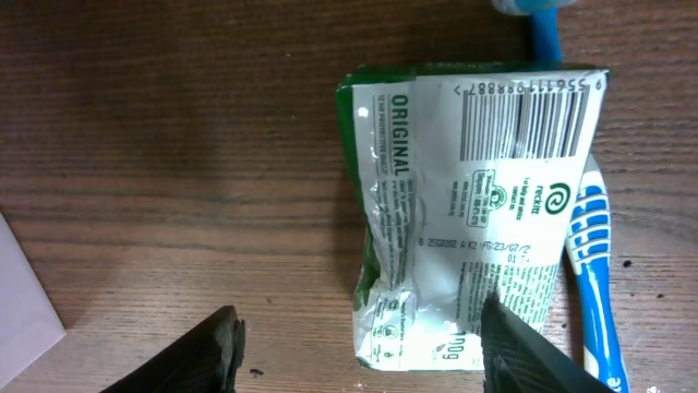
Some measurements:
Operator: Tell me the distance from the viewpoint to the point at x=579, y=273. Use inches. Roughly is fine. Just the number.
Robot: 4
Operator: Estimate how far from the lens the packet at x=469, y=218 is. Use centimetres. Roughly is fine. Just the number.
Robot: 8
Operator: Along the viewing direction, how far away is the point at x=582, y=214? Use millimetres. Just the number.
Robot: 100
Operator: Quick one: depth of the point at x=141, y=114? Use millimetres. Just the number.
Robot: 116
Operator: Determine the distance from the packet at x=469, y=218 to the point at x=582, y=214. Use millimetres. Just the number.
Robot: 42
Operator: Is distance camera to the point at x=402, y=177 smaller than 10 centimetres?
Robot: yes
